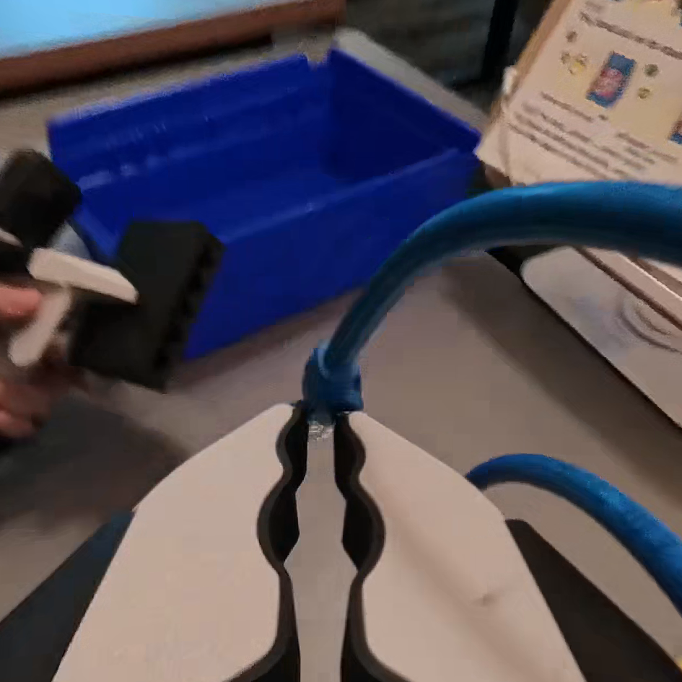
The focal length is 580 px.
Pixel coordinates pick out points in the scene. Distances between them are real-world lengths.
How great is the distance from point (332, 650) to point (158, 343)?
0.621 ft

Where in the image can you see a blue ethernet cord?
(679, 226)

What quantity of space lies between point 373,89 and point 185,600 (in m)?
0.57

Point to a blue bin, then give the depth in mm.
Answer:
(266, 182), 632 mm

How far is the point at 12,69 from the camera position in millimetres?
731

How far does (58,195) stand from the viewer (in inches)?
15.29

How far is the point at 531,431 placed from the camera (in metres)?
0.42

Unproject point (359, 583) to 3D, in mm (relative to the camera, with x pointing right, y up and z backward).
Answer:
(2, -35, -78)

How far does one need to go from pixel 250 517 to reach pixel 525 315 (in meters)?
0.46

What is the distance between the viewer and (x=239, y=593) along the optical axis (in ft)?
0.24

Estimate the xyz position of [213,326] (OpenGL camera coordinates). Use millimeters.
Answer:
(-96, 7, -441)

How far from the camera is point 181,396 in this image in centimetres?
42.6

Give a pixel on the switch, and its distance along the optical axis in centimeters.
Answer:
[157,302], 29.0 centimeters

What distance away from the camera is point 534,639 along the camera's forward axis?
2.73 inches

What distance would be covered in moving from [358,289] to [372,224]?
6.8 cm

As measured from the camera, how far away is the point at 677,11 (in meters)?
0.39

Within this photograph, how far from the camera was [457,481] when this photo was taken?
102 mm
